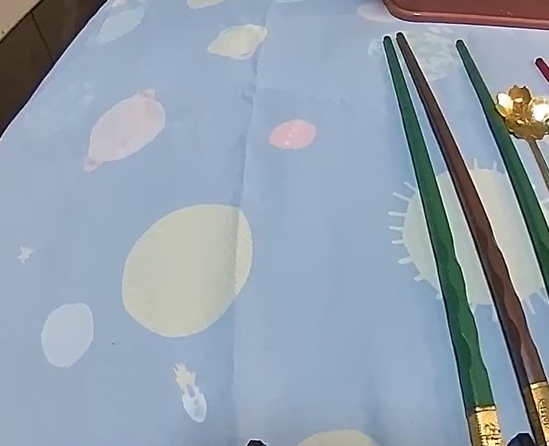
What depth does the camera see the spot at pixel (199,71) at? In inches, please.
About 9.6 inches
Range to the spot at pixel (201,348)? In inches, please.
About 5.7 inches
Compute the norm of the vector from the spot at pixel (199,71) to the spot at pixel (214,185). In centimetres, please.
About 9.1 centimetres
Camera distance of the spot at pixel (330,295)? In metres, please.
About 0.148 metres
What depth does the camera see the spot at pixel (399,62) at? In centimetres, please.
About 22.4 centimetres
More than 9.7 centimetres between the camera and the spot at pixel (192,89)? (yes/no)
Yes
